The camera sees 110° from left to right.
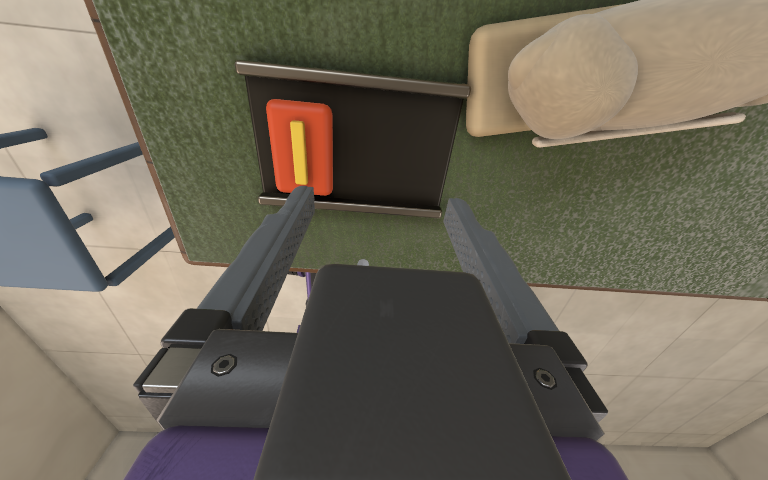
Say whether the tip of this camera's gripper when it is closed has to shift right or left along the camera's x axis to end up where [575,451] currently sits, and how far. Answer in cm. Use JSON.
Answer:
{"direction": "right", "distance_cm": 3.5}

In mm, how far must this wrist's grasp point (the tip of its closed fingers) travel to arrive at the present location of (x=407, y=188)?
167

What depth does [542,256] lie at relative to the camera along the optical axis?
15.25 inches

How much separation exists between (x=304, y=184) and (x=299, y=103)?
7.4 centimetres

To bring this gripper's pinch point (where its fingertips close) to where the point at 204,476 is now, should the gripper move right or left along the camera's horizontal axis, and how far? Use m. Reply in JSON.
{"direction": "left", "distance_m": 0.024}

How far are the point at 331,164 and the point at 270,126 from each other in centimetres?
6.4

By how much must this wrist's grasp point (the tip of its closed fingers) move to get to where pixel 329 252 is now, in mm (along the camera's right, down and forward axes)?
(-74, 39, 212)

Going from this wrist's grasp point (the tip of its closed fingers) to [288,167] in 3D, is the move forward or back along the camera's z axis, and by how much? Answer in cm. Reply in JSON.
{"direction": "forward", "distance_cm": 10.6}

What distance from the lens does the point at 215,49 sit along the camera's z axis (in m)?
0.252

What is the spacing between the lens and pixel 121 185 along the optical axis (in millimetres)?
1061

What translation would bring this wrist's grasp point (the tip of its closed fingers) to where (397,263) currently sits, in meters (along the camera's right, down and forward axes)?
(0.021, 0.055, 0.224)

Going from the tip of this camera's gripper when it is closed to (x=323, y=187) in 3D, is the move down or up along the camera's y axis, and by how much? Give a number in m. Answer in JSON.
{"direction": "up", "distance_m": 0.033}

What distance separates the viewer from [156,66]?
0.849ft

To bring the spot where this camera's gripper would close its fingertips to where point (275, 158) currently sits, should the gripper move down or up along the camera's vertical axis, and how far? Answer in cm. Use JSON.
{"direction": "up", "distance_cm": 5.9}

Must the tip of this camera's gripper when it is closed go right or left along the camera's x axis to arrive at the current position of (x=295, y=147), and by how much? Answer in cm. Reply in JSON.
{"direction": "left", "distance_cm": 8.2}

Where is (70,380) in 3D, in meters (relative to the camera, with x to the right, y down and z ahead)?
(-2.052, 0.920, 1.778)

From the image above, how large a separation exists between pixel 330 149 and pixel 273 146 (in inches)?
2.14

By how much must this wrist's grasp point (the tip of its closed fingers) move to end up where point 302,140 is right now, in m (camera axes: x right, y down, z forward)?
(-0.074, -0.071, 0.086)

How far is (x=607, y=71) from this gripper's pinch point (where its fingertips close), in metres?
0.174

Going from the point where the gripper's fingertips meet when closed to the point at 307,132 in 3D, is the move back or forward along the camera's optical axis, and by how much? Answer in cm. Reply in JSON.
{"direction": "forward", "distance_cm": 8.8}
